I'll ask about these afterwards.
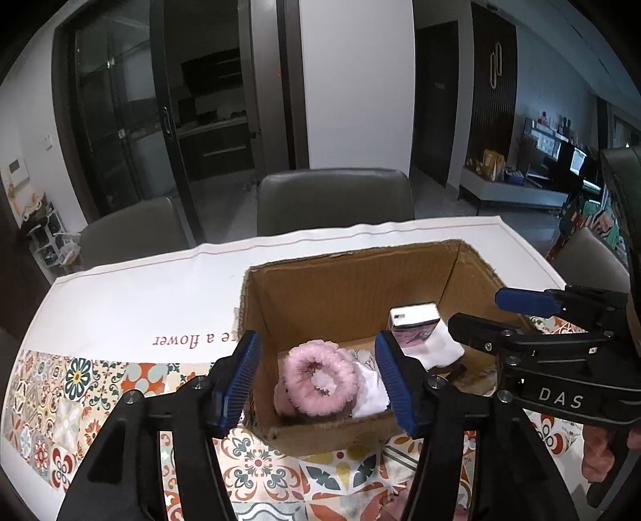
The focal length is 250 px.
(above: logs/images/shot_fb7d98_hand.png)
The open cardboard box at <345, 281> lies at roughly two hundred forty-three millimetres from the camera.
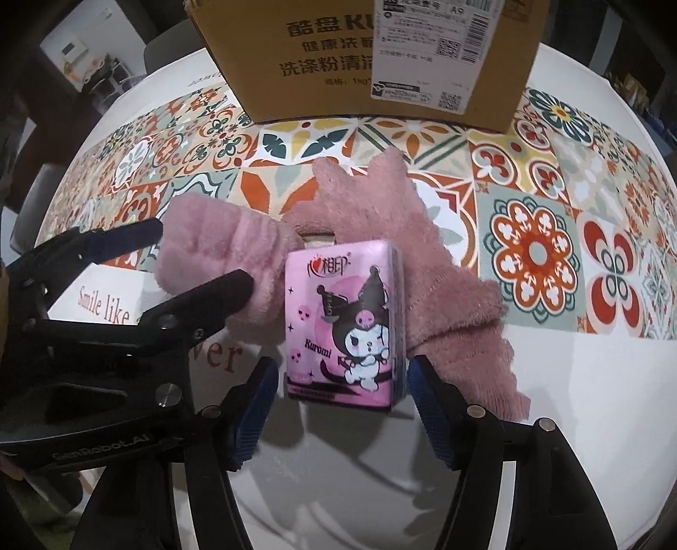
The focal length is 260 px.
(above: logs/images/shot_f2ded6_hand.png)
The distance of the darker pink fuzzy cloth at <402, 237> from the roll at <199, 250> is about ninety-eight millimetres.
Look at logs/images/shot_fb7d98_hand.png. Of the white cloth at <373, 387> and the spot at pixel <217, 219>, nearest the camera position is the white cloth at <373, 387>.
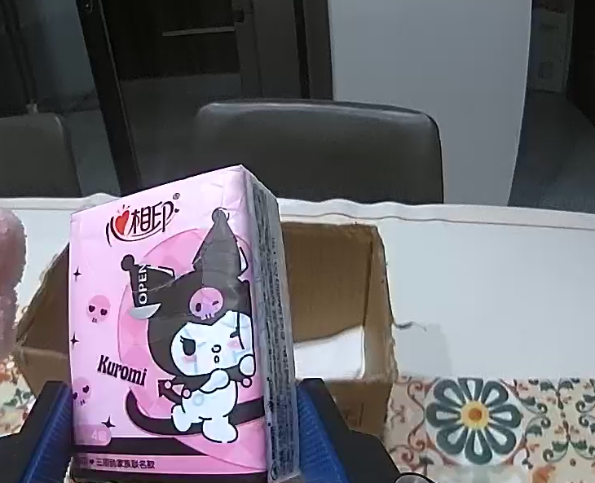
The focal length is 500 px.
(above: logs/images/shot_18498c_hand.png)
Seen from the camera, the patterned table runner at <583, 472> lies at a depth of three hundred forty-four millimetres.
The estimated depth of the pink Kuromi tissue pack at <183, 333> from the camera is one hundred five millimetres.
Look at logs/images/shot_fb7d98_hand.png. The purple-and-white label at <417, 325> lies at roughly two hundred thirty-eight millimetres from the camera.
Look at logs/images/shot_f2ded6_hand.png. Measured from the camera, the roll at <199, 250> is one hundred two millimetres away.
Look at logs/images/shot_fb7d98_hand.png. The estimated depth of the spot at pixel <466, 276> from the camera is two hundred thirty-seven millimetres.
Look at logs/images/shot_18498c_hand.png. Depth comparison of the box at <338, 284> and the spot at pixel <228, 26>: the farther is the spot at pixel <228, 26>.
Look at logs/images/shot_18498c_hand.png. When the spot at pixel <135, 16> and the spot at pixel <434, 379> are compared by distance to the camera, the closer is the spot at pixel <434, 379>.
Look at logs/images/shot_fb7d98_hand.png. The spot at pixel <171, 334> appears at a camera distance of three hundred thirty-nine millimetres.
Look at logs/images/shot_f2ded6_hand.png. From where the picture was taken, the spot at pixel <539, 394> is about one hundred fourteen millimetres away.
